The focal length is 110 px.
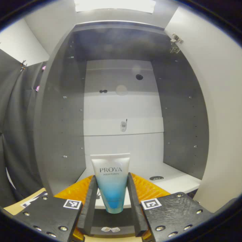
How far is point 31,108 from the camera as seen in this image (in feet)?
2.14

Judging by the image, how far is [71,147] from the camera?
0.983 ft

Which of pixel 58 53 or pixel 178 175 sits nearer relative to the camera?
pixel 58 53

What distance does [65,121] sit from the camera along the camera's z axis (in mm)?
272

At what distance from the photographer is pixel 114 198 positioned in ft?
0.38

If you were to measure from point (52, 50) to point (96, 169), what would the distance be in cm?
283.1

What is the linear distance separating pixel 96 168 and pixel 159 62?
58.3 centimetres

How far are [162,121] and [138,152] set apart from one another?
0.676ft

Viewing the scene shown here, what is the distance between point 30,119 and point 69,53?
714mm

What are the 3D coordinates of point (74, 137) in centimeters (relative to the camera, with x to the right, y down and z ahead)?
(-15.9, 6.5, 33.6)

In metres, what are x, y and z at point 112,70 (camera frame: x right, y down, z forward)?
(-0.044, -0.320, 0.539)

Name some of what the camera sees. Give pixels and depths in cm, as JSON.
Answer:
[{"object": "white cabinet floor", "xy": [175, 181], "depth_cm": 25.4}]

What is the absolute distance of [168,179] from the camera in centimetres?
28.1

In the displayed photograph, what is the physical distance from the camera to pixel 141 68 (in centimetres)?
55.9

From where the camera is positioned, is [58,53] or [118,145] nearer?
[58,53]

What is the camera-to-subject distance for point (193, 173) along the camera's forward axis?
253 mm

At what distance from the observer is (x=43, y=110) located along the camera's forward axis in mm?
161
